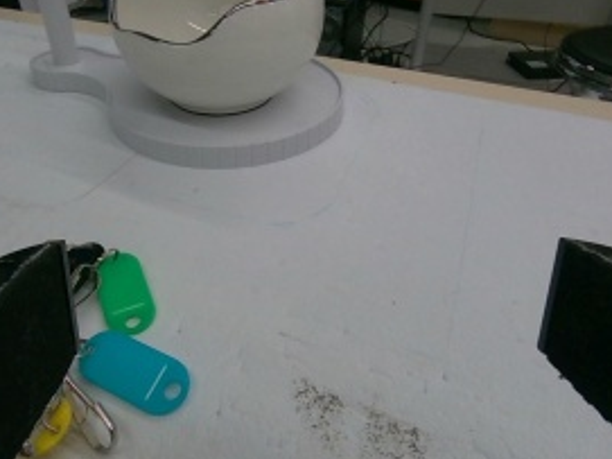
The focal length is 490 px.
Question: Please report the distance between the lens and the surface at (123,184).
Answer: The camera is separated from the surface at (123,184) by 279 millimeters.

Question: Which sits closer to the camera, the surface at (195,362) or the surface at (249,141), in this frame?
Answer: When the surface at (195,362) and the surface at (249,141) are compared by distance to the camera, the closer is the surface at (195,362).

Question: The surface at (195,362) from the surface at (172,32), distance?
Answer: As the crow flies, the surface at (195,362) to the surface at (172,32) is 247 millimeters.

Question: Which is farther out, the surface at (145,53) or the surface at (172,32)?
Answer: Between the surface at (172,32) and the surface at (145,53), the one that lies farther from the camera is the surface at (172,32).

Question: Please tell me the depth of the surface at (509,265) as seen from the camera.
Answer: In this image, the depth of the surface at (509,265) is roughly 246 millimeters.

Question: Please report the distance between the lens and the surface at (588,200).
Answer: The distance between the lens and the surface at (588,200) is 291 millimeters.

